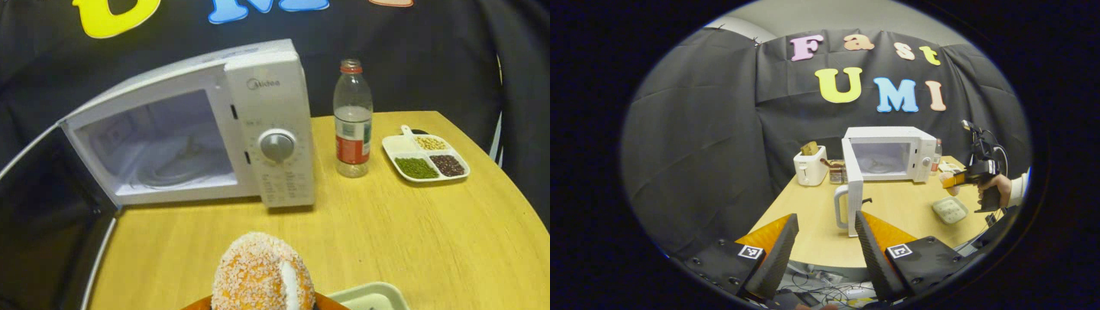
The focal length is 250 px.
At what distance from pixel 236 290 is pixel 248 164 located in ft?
0.810

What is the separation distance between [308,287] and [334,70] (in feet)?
1.921

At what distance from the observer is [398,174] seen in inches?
15.28

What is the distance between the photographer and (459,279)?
200 mm

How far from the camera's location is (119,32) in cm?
48.8

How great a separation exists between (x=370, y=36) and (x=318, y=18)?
136 mm

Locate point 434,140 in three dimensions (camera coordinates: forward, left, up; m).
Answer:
(0.432, -0.331, 0.048)

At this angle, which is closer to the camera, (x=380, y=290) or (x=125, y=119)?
(x=380, y=290)

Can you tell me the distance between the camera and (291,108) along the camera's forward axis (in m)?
0.260

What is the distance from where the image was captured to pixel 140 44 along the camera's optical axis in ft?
1.703

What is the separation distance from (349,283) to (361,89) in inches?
11.29

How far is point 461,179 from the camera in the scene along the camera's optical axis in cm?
34.5

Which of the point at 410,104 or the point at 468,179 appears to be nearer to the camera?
the point at 468,179

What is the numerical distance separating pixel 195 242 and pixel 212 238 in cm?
2.8

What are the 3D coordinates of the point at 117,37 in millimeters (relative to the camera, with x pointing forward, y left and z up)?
(493, 414, 398)

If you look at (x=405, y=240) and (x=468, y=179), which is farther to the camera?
(x=468, y=179)

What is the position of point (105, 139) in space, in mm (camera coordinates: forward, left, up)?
(401, 332, 51)

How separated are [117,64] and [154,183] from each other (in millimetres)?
441

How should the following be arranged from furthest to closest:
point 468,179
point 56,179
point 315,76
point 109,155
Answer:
point 315,76 → point 109,155 → point 468,179 → point 56,179

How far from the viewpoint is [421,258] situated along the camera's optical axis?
0.797ft

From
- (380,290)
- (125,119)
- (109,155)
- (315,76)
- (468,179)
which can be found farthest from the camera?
(315,76)

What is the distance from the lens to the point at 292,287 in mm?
102

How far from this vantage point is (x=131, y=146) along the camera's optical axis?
0.488m
